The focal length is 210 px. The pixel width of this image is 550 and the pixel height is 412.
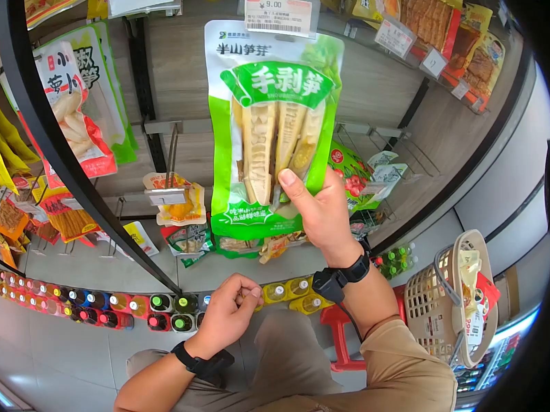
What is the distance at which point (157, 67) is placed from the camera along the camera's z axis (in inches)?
13.05

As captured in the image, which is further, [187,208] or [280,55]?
[187,208]

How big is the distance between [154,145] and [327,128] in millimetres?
485

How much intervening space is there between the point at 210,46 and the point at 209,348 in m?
0.389

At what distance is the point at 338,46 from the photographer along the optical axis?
0.165m

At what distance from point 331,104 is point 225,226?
0.202m

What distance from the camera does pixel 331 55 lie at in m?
0.170

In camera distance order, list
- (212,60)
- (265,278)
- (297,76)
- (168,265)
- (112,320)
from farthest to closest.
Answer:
(265,278), (168,265), (112,320), (297,76), (212,60)

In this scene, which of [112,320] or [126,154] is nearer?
[126,154]

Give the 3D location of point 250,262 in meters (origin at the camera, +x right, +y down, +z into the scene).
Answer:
(-0.094, 0.229, 0.831)

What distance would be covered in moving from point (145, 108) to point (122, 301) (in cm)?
66.6

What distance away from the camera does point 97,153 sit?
214mm

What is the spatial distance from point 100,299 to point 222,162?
30.11 inches

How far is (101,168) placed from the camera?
0.758 feet

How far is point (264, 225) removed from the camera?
0.964 feet

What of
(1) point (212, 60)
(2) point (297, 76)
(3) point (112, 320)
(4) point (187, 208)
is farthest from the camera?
(3) point (112, 320)

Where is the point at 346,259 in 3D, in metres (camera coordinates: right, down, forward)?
(0.106, 0.079, 0.290)

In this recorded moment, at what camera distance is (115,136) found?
23.7 cm

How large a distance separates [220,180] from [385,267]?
1087 millimetres

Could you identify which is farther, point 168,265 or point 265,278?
point 265,278

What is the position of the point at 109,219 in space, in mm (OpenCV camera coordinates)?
(-209, 23, 208)

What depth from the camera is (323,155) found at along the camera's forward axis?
24.3 cm

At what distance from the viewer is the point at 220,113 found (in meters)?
0.185
